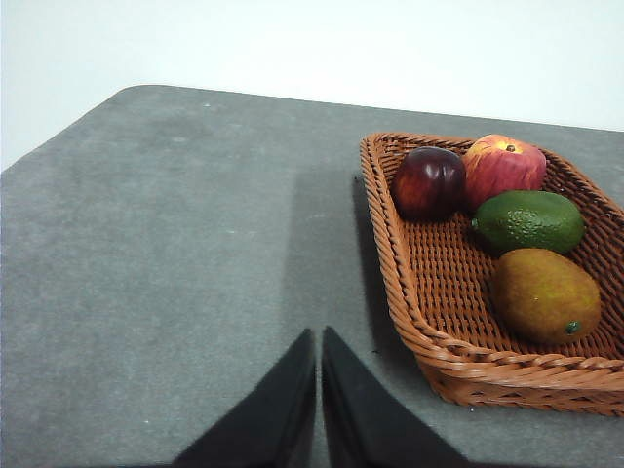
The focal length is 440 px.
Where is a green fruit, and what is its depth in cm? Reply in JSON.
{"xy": [517, 218], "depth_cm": 32.9}
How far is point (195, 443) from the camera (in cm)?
7.2
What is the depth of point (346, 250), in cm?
36.3
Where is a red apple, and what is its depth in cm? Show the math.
Position in the image: (501, 163)
Edge pixels: (466, 177), (541, 153)
Size in the image = sqrt((541 - 466)^2 + (177 - 153)^2) = 79 px
Real size ≈ 6.4 cm
Depth = focal length * real size / size in the image = 440 * 6.4 / 79 = 35.6 cm
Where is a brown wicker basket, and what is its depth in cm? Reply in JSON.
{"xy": [436, 270], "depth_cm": 33.6}
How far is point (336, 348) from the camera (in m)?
0.107
